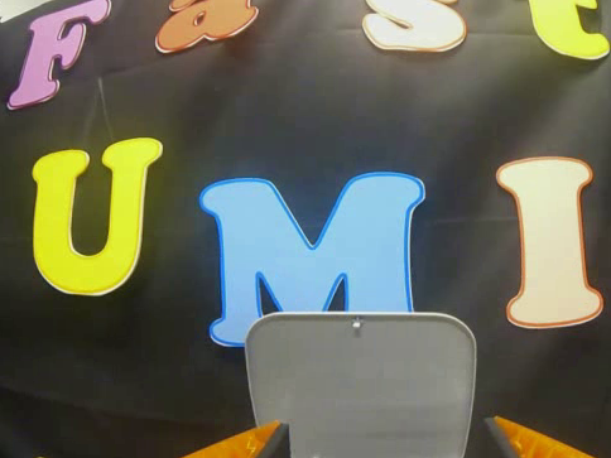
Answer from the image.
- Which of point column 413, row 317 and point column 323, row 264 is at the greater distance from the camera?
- Point column 323, row 264
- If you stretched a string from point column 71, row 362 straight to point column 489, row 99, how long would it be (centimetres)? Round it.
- 92 centimeters
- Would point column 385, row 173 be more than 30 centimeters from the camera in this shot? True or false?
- True
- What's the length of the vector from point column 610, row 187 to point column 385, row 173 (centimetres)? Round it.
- 38 centimeters
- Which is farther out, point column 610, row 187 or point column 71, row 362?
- Point column 71, row 362
